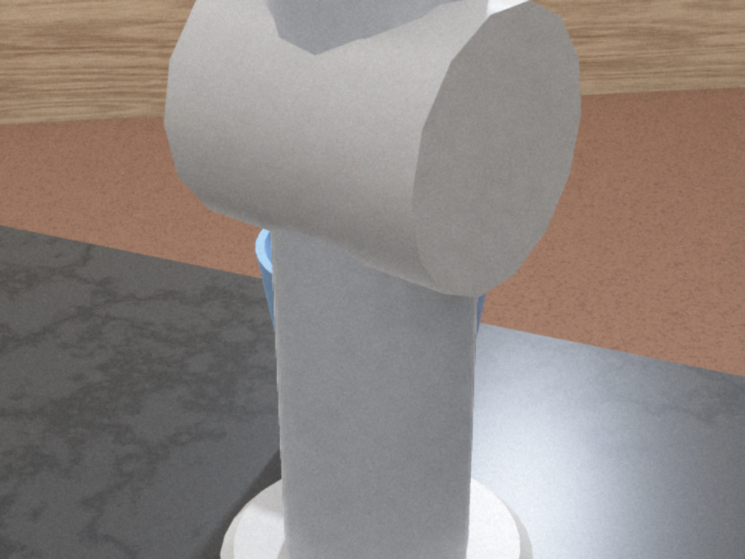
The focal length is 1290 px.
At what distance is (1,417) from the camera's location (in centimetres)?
49.0

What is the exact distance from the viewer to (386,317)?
308 millimetres

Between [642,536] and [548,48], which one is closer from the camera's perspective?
[548,48]

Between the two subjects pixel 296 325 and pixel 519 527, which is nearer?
pixel 296 325

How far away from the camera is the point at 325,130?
27.8 centimetres

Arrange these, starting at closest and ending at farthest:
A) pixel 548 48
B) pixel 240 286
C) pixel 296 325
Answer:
pixel 548 48
pixel 296 325
pixel 240 286

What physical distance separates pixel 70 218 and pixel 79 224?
0.133 ft

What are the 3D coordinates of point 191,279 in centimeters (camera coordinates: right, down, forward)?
(-8.3, 0.0, 59.0)

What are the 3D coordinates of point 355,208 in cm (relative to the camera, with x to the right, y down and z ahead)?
(-0.4, -1.5, 28.0)

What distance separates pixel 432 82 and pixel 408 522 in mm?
126

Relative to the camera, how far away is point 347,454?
1.072ft

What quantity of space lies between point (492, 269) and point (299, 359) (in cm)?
5.5

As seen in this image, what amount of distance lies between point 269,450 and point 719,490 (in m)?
0.159

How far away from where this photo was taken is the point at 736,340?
227.5 cm

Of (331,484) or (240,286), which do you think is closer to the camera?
(331,484)

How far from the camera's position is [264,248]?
1.447ft

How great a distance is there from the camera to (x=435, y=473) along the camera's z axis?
334 millimetres

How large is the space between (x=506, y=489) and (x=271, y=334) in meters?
0.140

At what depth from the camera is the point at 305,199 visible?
0.290 m

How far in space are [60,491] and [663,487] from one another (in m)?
0.209

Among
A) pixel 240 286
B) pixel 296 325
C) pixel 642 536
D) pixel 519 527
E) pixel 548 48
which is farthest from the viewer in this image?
pixel 240 286

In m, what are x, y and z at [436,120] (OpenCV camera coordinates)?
(0.013, -0.033, 0.266)

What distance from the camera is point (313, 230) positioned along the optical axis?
29.8cm
